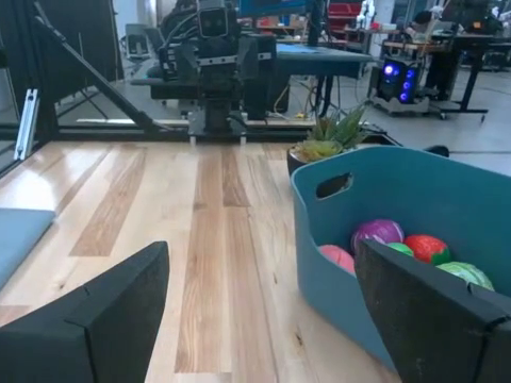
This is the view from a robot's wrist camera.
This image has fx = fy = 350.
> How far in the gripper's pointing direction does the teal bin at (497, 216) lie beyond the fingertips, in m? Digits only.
0.201
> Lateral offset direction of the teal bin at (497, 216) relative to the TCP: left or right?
right
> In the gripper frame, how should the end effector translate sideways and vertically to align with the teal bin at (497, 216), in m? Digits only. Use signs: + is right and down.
0.243, 0.079
